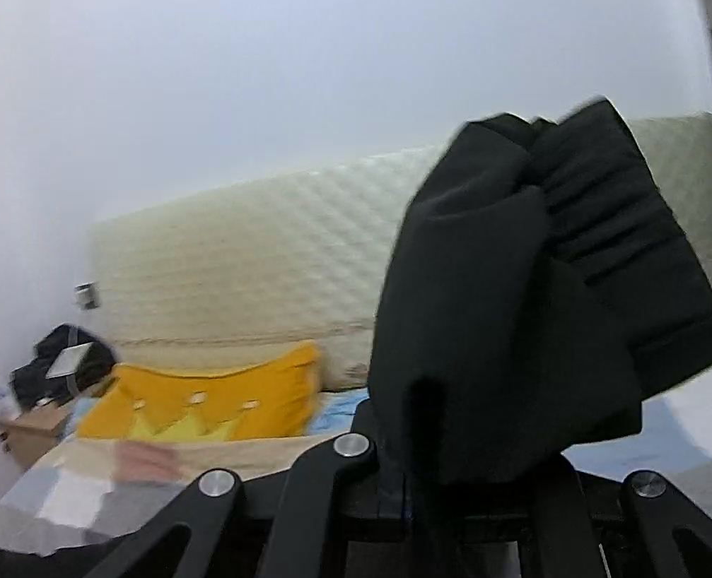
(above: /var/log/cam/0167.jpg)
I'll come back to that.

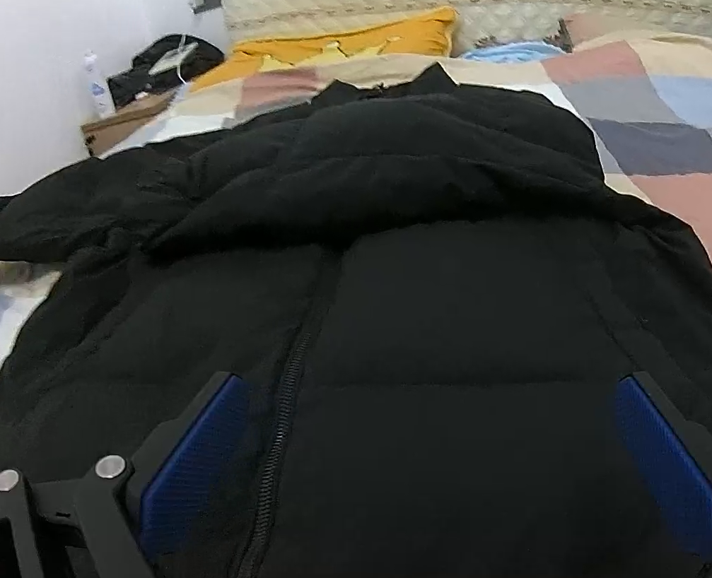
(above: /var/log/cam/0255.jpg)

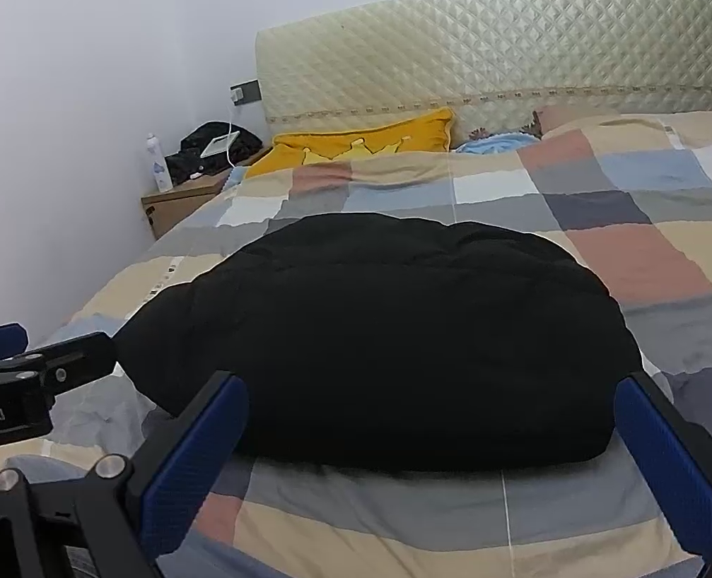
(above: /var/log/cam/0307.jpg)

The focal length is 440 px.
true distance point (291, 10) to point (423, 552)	1.66 m
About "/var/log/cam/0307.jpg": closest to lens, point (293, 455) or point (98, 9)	point (293, 455)
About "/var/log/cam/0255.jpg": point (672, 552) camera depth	0.11 m
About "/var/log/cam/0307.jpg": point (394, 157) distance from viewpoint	1.09 m
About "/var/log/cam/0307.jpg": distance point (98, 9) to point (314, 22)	0.87 m
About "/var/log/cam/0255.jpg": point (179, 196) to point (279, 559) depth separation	0.23 m
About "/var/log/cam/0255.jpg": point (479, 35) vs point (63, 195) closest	point (63, 195)
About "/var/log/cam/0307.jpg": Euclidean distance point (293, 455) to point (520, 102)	1.23 m
